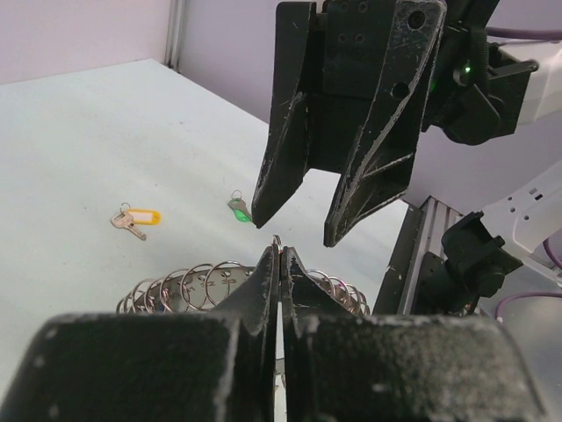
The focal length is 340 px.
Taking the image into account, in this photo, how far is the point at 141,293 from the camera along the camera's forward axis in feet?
1.253

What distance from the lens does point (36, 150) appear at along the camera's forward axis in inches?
19.13

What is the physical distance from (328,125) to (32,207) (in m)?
0.395

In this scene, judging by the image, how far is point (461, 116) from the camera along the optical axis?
10.32 inches

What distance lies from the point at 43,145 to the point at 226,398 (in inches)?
23.28

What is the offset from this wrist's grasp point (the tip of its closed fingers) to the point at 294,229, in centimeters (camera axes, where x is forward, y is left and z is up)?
(40.0, -1.9, -0.8)

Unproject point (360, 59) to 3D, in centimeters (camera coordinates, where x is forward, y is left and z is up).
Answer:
(19.3, -4.3, 8.7)

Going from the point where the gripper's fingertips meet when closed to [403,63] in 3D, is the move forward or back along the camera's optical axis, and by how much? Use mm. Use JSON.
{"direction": "forward", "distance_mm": 19}

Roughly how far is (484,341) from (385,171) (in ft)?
0.586

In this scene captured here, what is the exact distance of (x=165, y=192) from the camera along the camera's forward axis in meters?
0.513

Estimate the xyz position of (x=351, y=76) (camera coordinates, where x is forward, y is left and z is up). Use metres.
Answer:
(0.199, -0.039, 0.080)

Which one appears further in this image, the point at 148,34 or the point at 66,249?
the point at 148,34

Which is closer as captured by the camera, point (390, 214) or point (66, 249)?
point (66, 249)

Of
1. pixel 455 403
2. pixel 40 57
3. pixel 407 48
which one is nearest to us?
pixel 455 403

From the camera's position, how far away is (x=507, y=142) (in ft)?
2.186

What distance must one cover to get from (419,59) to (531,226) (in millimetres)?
345

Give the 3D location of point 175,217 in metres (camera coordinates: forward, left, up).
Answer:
(0.484, 0.154, -0.006)

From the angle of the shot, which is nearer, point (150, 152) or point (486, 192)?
point (150, 152)

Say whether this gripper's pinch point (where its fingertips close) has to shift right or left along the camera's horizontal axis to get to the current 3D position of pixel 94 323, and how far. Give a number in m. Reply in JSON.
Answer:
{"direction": "left", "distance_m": 0.017}

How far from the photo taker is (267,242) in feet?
1.669

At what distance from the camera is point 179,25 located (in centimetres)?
82.7

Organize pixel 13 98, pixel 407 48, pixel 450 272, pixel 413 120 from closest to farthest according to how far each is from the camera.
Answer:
pixel 407 48 < pixel 413 120 < pixel 450 272 < pixel 13 98

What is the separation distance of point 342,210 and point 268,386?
4.29 inches

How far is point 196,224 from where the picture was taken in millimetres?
488

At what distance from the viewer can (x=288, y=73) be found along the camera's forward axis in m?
0.194

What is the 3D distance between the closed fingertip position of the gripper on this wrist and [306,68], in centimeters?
11.0

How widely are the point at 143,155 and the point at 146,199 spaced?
0.350 ft
